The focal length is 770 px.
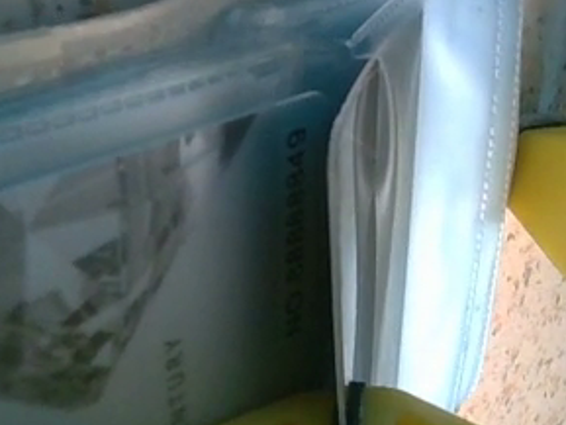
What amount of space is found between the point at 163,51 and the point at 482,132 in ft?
0.228

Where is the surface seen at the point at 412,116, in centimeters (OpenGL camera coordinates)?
(2.0, 1.5, -11.8)

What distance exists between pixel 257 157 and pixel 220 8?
0.018 metres

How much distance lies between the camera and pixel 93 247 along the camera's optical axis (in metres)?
0.074

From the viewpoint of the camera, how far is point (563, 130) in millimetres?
143

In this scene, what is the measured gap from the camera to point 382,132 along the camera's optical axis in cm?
10.8

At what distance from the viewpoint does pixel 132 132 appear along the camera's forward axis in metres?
0.075

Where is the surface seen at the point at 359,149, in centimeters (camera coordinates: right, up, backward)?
(1.0, 0.8, -9.9)

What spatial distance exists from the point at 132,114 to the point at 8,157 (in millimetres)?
13

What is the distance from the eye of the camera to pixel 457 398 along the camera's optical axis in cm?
16.1

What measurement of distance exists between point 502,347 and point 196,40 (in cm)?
13.5

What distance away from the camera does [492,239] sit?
0.144 metres

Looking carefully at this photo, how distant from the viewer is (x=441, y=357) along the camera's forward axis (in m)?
0.149

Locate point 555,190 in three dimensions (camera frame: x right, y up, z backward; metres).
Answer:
(0.052, 0.004, -0.142)

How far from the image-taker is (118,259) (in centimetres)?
7.6

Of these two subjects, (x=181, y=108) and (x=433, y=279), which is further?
(x=433, y=279)

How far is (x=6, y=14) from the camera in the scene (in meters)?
0.070

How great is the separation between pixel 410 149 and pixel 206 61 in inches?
1.90
